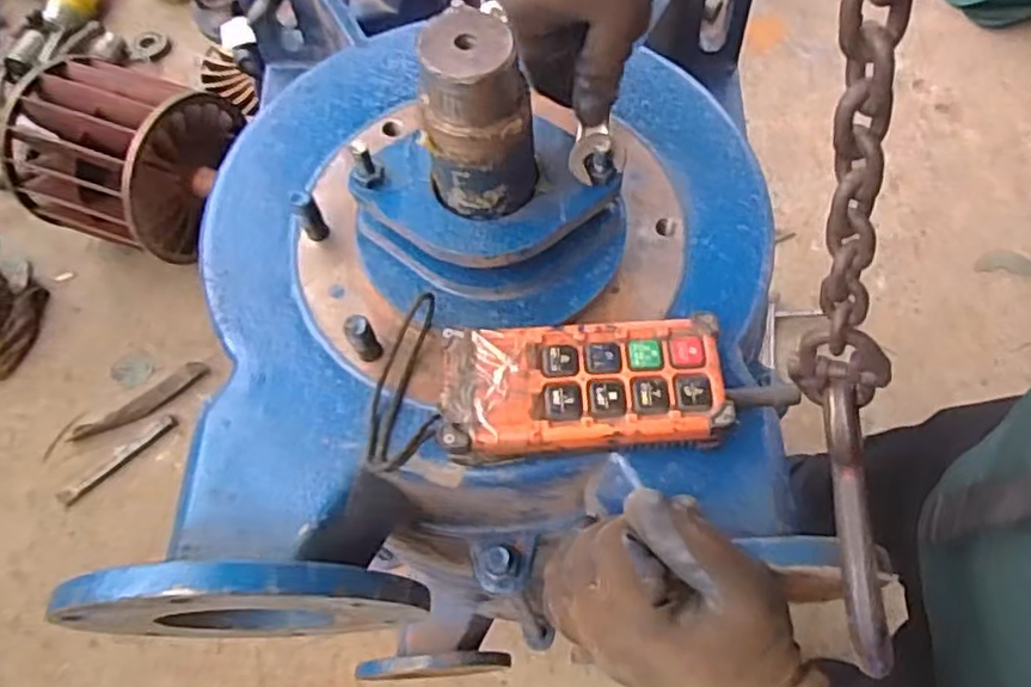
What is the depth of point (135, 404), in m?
1.435
